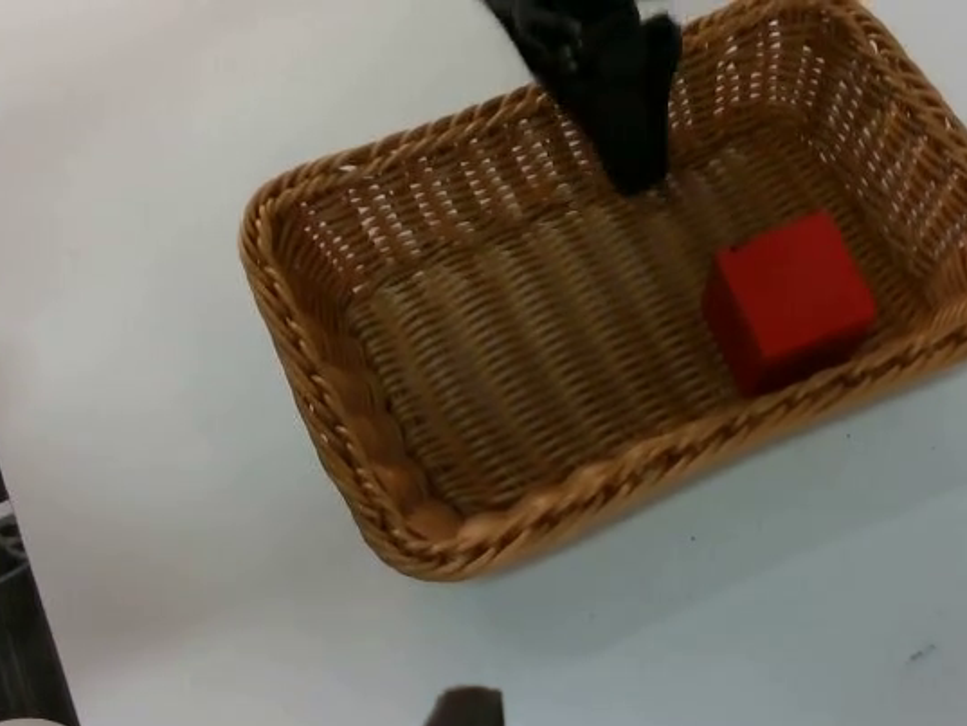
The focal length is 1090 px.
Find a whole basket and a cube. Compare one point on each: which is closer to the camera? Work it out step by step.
Whole basket: at (425, 361), depth ≈ 48.4 cm
Cube: at (789, 296), depth ≈ 43.4 cm
Compare the depths: 43.4 < 48.4
Closer: cube
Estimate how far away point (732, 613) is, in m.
0.45
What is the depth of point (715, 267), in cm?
44.6
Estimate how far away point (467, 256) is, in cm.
50.5
